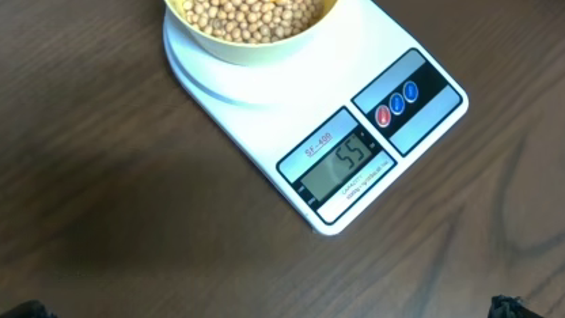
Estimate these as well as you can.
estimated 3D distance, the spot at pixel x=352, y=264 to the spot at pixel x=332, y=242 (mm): 20
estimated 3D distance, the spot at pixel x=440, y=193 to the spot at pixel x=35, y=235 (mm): 283
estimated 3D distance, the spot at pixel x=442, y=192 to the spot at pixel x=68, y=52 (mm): 302
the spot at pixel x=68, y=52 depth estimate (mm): 342
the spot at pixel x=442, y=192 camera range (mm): 318
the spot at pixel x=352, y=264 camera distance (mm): 298
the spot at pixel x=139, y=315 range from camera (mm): 280
